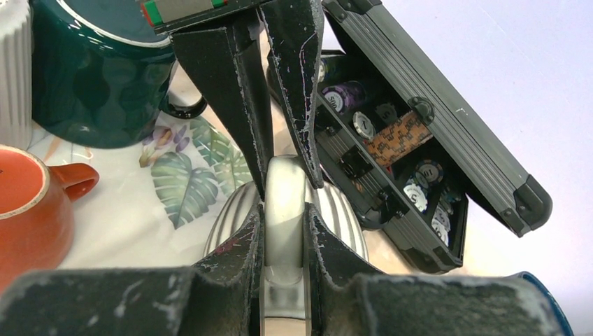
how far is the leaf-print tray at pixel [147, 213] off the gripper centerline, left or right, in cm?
That's 10.1 cm to the left.
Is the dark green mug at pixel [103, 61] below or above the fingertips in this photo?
In the photo, the dark green mug at pixel [103, 61] is above the fingertips.
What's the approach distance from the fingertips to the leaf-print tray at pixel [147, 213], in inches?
Estimated 1.3 in.
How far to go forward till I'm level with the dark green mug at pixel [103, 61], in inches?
3.0 in in the pointing direction.
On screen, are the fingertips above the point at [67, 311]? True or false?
True.
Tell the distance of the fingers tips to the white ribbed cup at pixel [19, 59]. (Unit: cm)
14.8 cm in a straight line.
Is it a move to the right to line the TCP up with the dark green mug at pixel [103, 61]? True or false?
False
